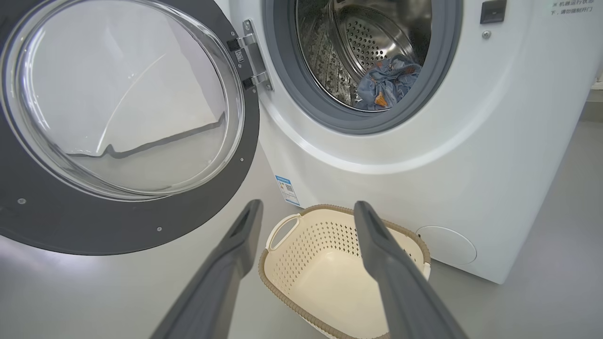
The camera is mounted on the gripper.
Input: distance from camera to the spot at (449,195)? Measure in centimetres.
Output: 36 cm.
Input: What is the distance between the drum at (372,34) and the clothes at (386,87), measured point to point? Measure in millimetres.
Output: 224 mm.
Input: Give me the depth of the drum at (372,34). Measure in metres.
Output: 0.61 m.
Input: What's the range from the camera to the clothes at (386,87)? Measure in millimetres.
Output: 492 mm.
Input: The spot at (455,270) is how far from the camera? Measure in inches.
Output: 18 in.
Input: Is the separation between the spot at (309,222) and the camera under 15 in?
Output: No.
